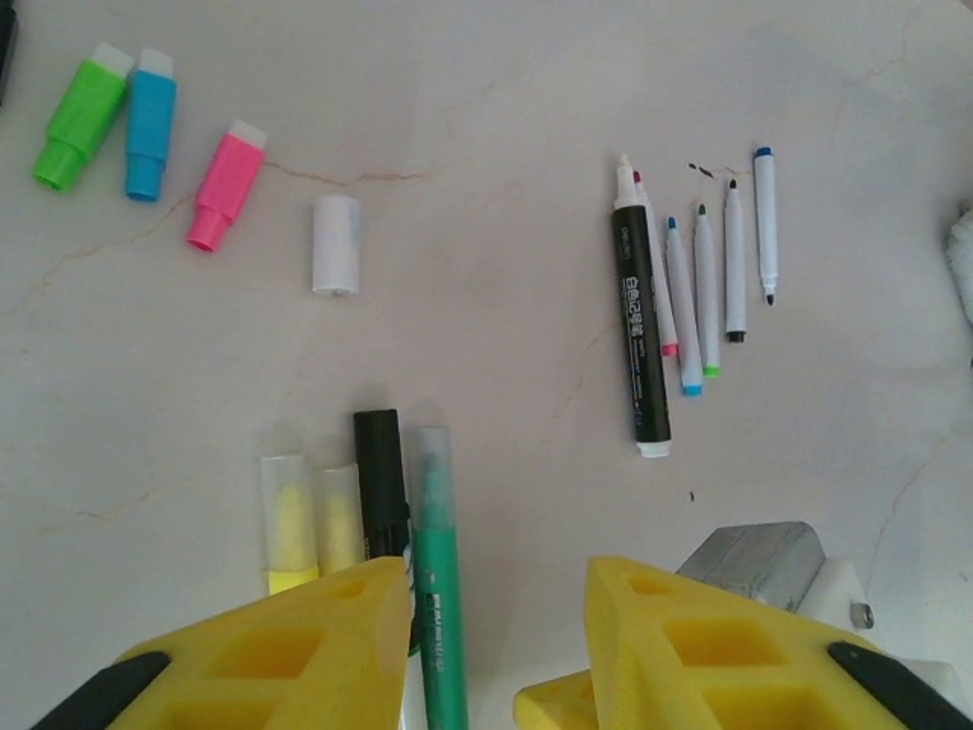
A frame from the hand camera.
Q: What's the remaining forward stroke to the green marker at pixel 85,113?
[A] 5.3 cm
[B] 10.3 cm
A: B
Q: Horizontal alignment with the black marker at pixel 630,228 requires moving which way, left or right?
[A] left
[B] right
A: B
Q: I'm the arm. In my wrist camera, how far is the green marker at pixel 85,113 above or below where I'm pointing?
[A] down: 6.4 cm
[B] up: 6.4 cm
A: B
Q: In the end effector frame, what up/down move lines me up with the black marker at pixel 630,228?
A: up: 1.0 cm
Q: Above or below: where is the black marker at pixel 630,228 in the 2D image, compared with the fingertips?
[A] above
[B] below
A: A
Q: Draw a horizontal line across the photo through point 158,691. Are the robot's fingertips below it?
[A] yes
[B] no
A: B
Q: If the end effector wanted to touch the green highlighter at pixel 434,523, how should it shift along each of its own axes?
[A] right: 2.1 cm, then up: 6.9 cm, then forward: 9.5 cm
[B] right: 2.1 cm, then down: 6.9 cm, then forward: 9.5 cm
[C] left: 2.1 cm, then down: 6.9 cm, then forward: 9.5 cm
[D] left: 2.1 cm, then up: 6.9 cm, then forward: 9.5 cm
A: C
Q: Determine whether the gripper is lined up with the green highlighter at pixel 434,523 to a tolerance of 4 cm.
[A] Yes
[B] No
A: B
